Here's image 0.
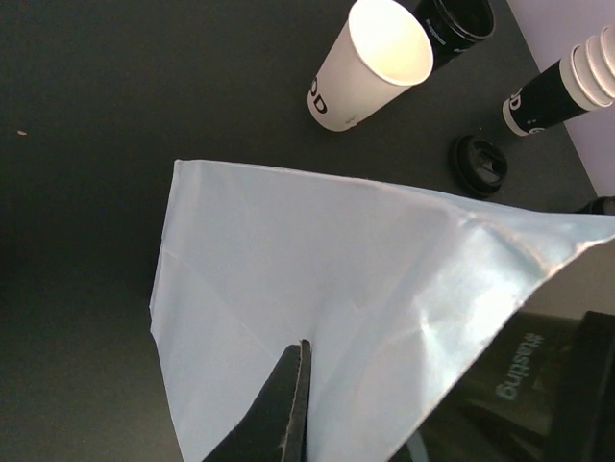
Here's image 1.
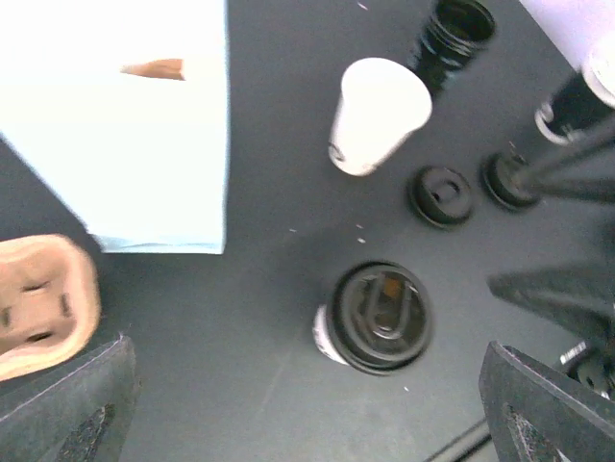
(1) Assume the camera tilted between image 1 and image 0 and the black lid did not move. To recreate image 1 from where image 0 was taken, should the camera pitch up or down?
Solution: up
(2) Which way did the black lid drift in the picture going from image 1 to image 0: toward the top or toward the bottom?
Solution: toward the top
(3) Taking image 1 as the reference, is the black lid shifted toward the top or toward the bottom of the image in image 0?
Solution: toward the top
